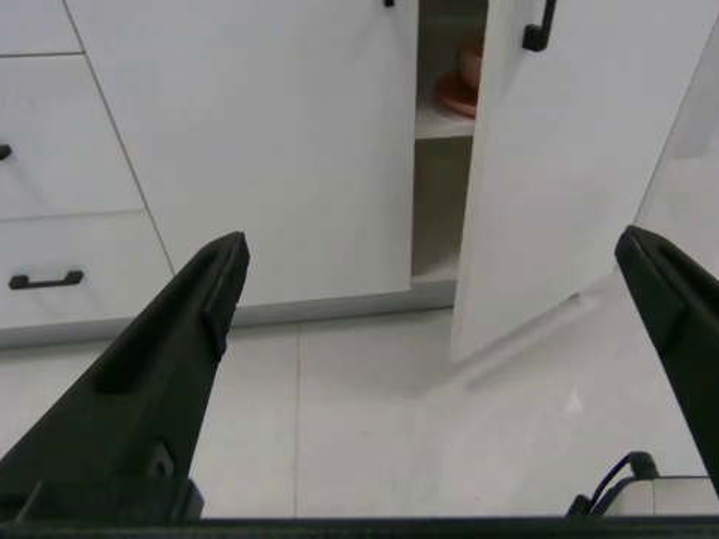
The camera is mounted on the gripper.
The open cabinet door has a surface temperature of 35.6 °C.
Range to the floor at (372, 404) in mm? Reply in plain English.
The floor at (372, 404) lies at roughly 792mm from the camera.
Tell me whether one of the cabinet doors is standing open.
Yes, one of the cabinet doors is open.
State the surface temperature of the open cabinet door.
The surface temperature of the open cabinet door is 35.6 °C.
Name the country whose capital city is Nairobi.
Nairobi is the capital city of Kenya.
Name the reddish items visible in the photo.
Reddish dishes
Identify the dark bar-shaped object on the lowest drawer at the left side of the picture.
It is a black drawer handle.
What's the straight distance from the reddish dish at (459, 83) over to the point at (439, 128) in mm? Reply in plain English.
In the real scene, the reddish dish at (459, 83) and the point at (439, 128) are separated by 110mm, point to point.
